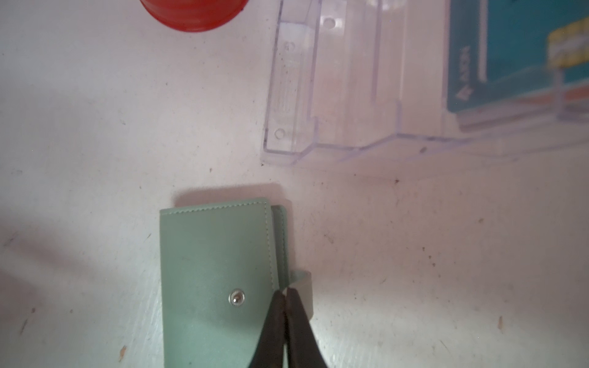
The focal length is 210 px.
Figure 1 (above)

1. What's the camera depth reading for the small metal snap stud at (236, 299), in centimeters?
11.5 cm
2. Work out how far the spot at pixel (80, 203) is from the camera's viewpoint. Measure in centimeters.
14.2 cm
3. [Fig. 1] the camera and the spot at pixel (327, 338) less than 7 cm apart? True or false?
false
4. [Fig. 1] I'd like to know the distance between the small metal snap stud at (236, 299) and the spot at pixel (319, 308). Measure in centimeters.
5.6 cm
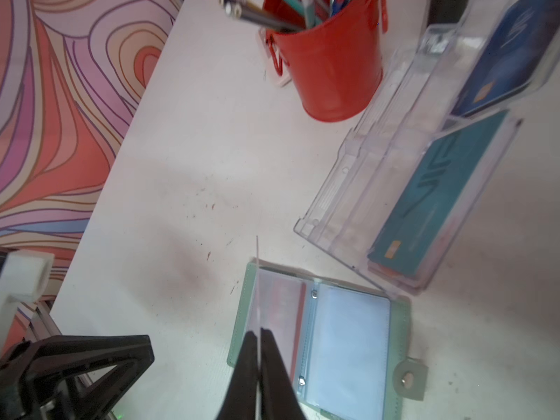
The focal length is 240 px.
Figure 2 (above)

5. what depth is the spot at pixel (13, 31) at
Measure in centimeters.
33.0 cm
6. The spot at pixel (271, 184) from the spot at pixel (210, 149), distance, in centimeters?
12.7 cm
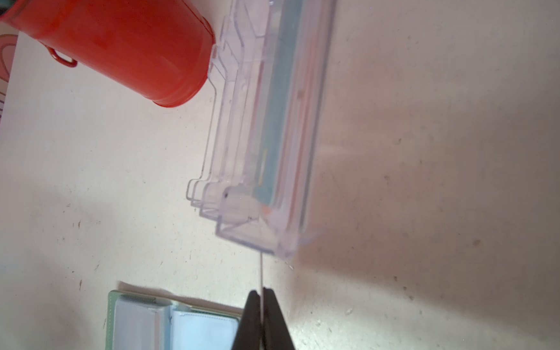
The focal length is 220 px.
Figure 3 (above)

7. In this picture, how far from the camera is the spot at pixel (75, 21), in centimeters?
11.0 cm
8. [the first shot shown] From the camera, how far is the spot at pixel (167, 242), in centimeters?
12.1 cm
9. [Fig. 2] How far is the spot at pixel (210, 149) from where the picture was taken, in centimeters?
35.4 cm
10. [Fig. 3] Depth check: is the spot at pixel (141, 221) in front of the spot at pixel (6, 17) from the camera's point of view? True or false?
false
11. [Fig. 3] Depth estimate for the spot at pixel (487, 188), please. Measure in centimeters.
12.5 cm
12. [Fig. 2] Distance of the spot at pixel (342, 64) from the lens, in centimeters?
21.1 cm
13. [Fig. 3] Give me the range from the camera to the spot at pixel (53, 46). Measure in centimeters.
12.1 cm
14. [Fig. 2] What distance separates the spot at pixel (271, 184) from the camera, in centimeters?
29.4 cm
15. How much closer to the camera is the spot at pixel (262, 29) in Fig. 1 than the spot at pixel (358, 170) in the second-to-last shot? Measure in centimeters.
10.4 cm
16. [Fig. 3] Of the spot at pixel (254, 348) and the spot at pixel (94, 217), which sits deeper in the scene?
the spot at pixel (94, 217)
